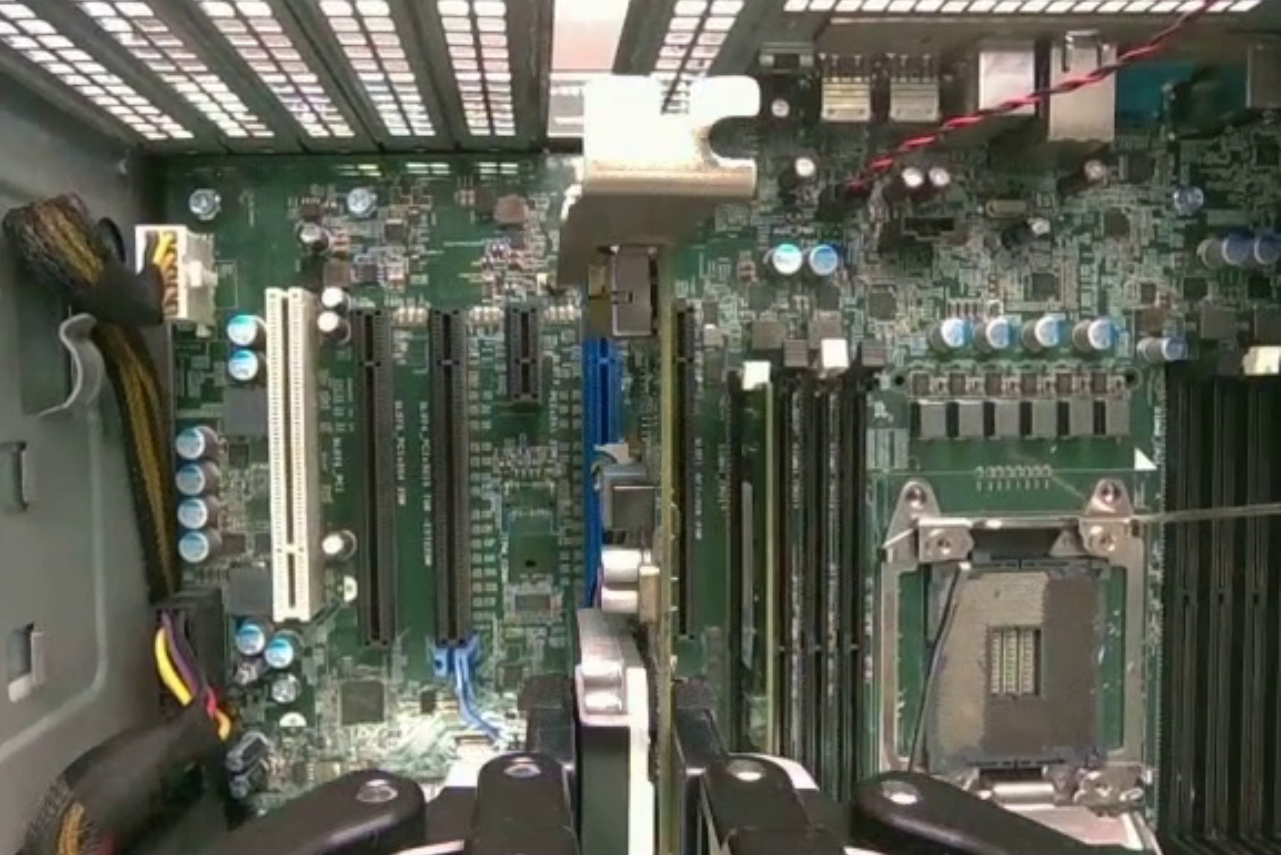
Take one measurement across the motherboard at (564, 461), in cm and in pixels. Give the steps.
Physical span ≈ 27.2 cm
Edges: (186, 462), (1167, 460)
Apparent span = √((1167 − 186)² + (462 − 460)²) = 981 px
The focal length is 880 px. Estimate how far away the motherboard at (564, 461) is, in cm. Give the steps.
Distance from the camera = focal length × physical span ÷ apparent span = 880 × 27.2 ÷ 981 = 24.4 cm
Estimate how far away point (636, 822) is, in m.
0.136
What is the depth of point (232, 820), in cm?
23.7
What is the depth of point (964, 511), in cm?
24.3
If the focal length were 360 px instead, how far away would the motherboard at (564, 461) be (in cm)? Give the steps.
Distance from the camera = focal length × physical span ÷ apparent span = 360 × 27.2 ÷ 981 = 10.0 cm
